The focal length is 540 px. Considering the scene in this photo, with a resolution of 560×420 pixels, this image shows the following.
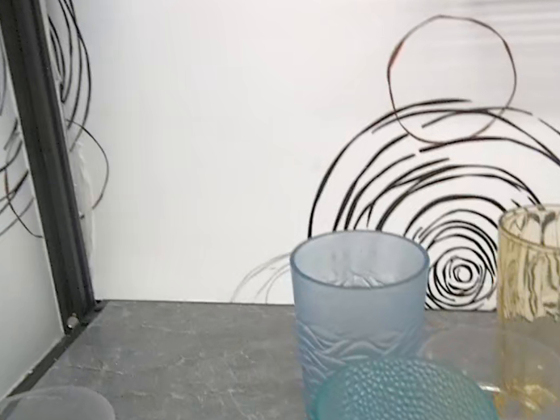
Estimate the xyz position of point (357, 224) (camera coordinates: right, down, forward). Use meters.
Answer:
(0.086, 0.015, 0.591)

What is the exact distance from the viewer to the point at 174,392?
446 millimetres

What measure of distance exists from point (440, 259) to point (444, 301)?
45mm

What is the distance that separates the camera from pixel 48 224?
598mm

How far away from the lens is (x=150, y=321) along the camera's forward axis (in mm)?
555

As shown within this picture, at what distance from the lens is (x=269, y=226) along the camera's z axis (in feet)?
1.989

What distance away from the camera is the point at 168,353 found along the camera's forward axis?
0.499m

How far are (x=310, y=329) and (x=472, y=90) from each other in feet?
1.084

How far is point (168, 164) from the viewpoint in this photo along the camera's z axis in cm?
61.1

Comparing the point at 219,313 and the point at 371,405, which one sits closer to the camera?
the point at 371,405

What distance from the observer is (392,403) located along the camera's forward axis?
275mm

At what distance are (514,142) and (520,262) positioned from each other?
23.5 cm

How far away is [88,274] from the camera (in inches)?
25.38

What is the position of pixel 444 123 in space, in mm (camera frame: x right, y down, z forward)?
(167, -81, 548)

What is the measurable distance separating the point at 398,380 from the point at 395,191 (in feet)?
1.057

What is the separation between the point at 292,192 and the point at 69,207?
24.5 cm

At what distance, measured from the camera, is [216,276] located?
62.6 cm

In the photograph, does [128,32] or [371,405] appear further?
[128,32]

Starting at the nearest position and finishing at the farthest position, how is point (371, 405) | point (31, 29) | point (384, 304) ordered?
1. point (371, 405)
2. point (384, 304)
3. point (31, 29)

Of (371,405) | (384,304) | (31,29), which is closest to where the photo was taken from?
(371,405)

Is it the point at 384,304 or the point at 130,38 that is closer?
the point at 384,304

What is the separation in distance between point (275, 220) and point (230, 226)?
2.03 inches

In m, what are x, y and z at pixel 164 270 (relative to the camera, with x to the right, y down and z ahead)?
(-0.134, 0.067, 0.636)
